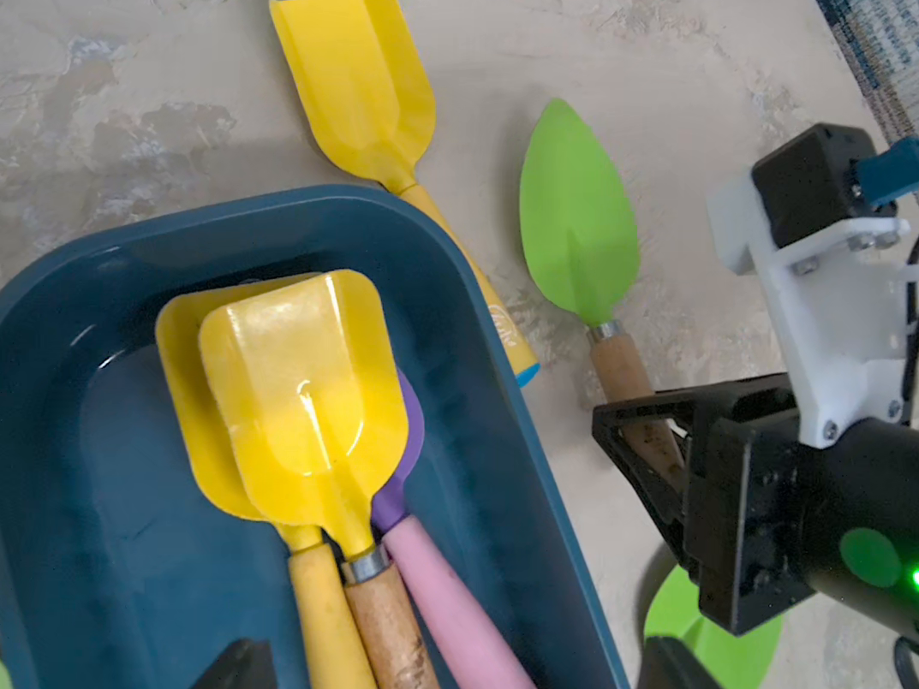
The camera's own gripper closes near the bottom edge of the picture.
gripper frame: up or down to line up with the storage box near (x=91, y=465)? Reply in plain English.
For pointing at the storage box near (x=91, y=465), the required vertical shift in the tool frame is down.

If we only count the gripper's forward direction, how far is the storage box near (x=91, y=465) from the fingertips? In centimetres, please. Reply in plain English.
For the fingertips to be even with the storage box near (x=91, y=465), the arm must advance 10.8 cm.

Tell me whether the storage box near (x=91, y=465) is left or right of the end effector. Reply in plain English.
Relative to the end effector, the storage box near (x=91, y=465) falls on the left.

